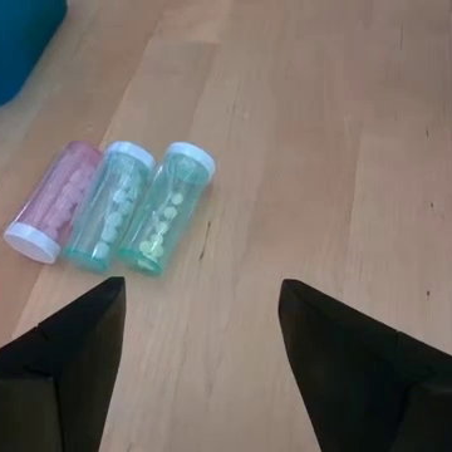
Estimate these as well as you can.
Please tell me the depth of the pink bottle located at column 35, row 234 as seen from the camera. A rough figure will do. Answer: Close to 188 millimeters.
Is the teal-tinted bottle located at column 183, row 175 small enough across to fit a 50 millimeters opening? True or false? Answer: True.
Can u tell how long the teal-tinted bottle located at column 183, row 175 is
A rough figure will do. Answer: Estimated 66 millimeters.
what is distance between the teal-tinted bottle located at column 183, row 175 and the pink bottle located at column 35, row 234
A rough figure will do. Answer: That's roughly 76 millimeters.
